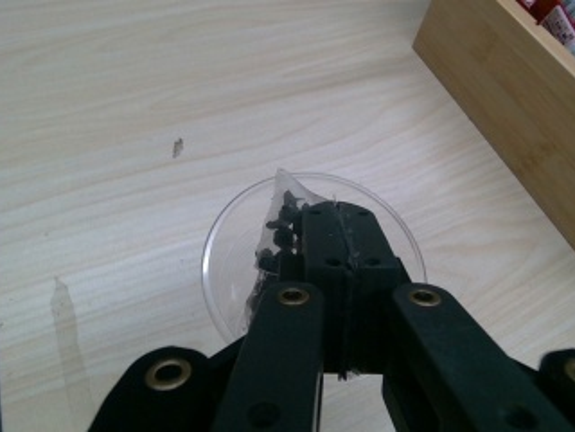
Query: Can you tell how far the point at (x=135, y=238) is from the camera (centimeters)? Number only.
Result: 22.3
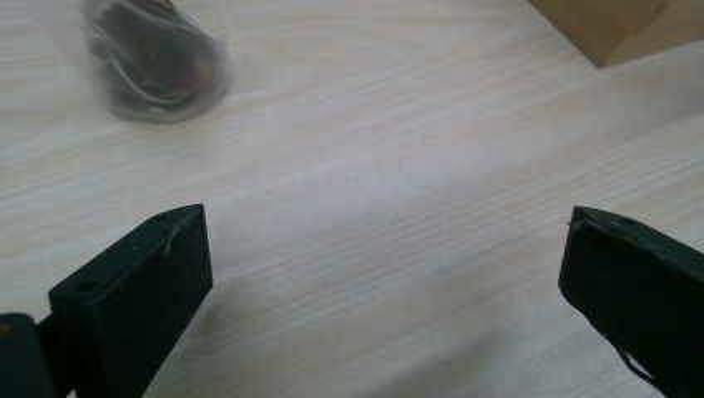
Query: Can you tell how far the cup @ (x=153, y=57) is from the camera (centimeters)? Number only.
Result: 11.8
